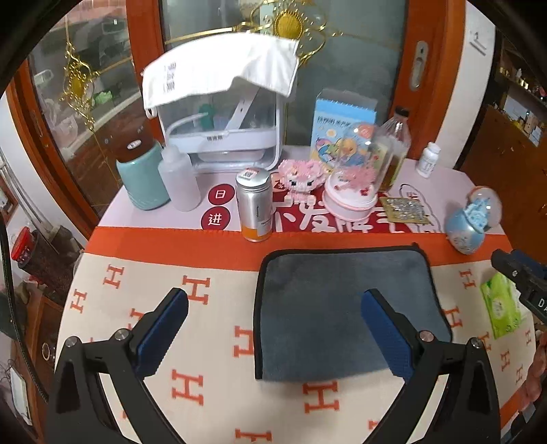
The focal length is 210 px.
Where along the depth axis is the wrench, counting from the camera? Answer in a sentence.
I don't see any wrench in this image.

In this picture, how far from the camera is the grey towel seen at <328, 301>? Answer in a sentence.
The photo places the grey towel seen at <328, 301> at a depth of 0.273 metres.

Point to the silver can, then give the depth in meters.
<255, 205>, 0.288 metres

What's the camera depth reading for the surface at <426, 309>? Answer in a sentence.
The camera depth at the surface at <426, 309> is 0.247 metres.

The surface at <155, 351> is how far from the camera? Answer in a sentence.
The camera sees the surface at <155, 351> at a depth of 0.071 metres.

